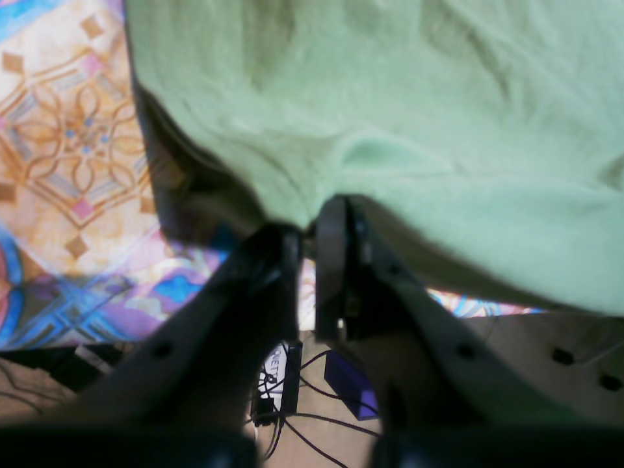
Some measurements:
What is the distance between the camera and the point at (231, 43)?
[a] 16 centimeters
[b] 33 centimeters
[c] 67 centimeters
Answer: [a]
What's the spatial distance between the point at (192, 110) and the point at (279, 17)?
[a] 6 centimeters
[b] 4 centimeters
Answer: [a]
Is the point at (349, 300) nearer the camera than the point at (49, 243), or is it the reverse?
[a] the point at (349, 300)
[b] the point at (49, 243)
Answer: [a]
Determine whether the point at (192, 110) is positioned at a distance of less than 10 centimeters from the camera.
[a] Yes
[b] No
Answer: [b]
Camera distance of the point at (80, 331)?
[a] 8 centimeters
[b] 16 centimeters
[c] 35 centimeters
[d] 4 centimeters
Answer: [b]
